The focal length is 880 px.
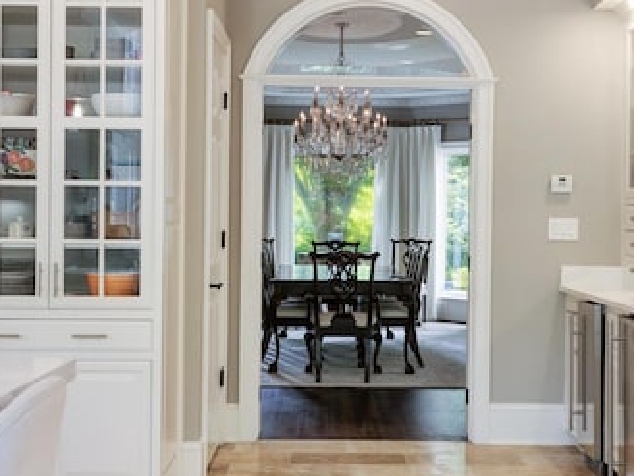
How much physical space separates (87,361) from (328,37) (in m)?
5.01

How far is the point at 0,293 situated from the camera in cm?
346

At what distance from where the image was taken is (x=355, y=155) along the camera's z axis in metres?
8.41

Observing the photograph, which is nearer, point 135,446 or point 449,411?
point 135,446

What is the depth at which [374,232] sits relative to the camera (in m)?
10.2

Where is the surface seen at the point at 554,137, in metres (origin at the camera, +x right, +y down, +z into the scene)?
(1.27, -0.54, 4.67)

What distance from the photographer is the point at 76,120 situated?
3.43 meters

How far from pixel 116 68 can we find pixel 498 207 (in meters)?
2.20

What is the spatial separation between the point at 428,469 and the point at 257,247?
1.44 metres

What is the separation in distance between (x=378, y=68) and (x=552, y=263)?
16.0 feet

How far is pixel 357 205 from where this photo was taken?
10265 millimetres

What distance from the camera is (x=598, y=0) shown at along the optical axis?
14.9 feet

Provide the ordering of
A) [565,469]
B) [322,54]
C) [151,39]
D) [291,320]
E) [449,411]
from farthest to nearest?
[322,54]
[291,320]
[449,411]
[565,469]
[151,39]

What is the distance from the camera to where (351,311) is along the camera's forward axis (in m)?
6.62

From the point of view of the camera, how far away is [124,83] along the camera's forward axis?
346 centimetres

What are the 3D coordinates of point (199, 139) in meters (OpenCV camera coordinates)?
(-0.52, -0.44, 3.93)

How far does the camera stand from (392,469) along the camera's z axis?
4230 millimetres

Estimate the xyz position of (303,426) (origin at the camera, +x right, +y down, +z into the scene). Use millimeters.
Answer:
(-74, 1079, 5064)

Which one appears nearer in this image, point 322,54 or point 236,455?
point 236,455

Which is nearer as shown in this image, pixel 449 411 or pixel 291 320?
pixel 449 411

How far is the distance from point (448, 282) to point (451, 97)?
212cm

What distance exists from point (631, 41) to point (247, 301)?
2.43 metres

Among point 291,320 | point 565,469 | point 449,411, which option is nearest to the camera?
point 565,469
